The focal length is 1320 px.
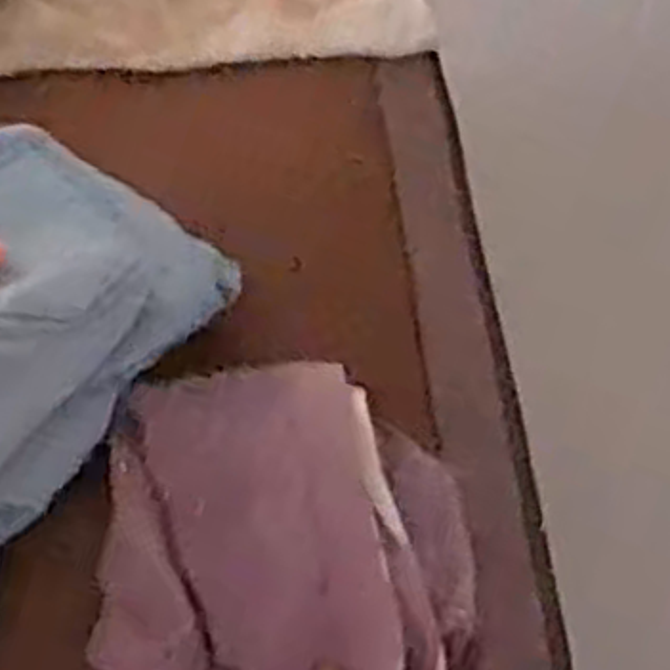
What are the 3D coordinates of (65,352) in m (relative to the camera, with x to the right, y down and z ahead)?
(-0.120, 0.008, 0.588)

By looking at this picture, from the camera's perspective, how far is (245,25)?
2.572 ft

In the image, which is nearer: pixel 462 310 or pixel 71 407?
pixel 71 407

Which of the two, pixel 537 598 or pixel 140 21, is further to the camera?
pixel 140 21

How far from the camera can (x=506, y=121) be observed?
7.102ft

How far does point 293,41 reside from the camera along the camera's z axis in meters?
0.786

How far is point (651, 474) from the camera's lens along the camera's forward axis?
6.532ft

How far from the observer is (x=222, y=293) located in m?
0.657

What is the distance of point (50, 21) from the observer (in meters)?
0.761

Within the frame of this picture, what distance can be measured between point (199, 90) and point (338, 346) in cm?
18.1

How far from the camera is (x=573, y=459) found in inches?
84.82

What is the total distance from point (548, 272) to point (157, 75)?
138.9 cm

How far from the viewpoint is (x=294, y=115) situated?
767 millimetres

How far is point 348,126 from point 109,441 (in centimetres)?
24.4

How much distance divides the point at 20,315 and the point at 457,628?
0.245 meters

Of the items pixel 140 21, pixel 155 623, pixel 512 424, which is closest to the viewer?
pixel 155 623

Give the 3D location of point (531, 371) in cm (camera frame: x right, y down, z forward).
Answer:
(31.1, 5.7, 210.0)

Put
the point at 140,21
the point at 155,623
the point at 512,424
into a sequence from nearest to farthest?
the point at 155,623, the point at 512,424, the point at 140,21

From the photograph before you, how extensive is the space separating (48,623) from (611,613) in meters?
1.533

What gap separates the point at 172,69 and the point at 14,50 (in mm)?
90

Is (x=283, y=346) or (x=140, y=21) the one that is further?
(x=140, y=21)

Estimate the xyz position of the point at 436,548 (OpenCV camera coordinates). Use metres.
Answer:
(0.048, 0.100, 0.627)

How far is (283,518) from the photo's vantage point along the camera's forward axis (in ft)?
2.012
